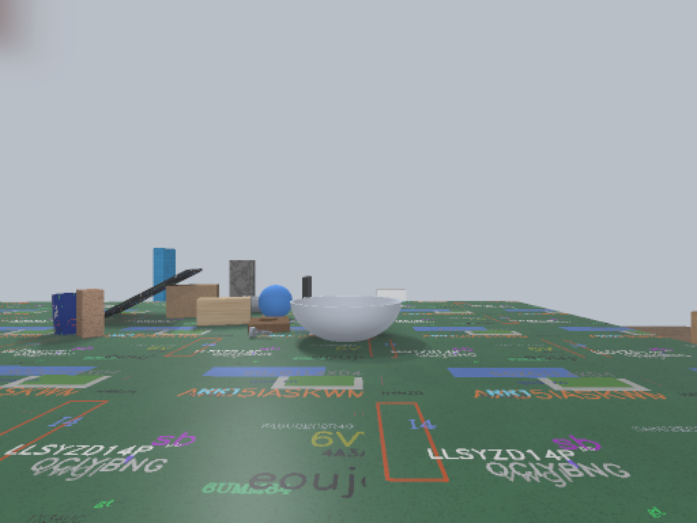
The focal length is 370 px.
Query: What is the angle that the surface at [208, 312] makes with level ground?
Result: 90 degrees
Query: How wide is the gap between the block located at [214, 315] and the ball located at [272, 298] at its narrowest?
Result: 1.8 cm
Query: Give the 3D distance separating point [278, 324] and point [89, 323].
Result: 26.6 cm
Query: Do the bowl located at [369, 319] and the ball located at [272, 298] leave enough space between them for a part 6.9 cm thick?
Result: yes
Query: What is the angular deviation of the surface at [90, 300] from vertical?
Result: 0 degrees
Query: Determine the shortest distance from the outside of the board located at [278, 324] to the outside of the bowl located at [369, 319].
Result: 3.1 cm
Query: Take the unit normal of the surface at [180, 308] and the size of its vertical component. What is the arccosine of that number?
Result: 90 degrees
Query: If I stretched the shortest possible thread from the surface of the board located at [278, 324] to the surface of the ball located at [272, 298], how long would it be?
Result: 3.2 cm
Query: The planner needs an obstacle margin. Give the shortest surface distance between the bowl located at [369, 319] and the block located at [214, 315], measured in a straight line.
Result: 12.4 cm
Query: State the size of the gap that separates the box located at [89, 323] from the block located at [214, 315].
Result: 13.0 cm
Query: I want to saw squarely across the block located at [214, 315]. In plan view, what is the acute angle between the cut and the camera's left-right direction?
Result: 76 degrees
